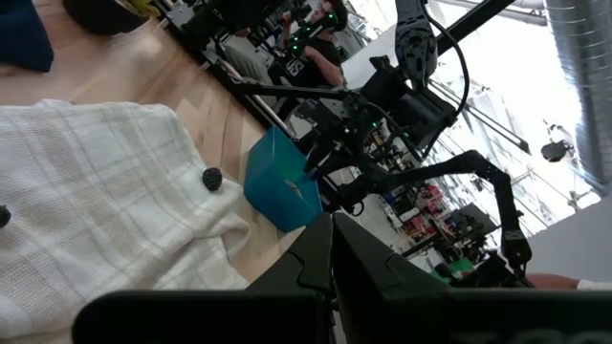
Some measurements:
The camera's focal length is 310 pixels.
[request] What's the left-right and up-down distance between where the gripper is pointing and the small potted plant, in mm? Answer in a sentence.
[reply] Adjust 263 mm left and 111 mm up.
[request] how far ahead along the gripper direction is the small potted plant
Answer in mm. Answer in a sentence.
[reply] The small potted plant is 337 mm ahead.
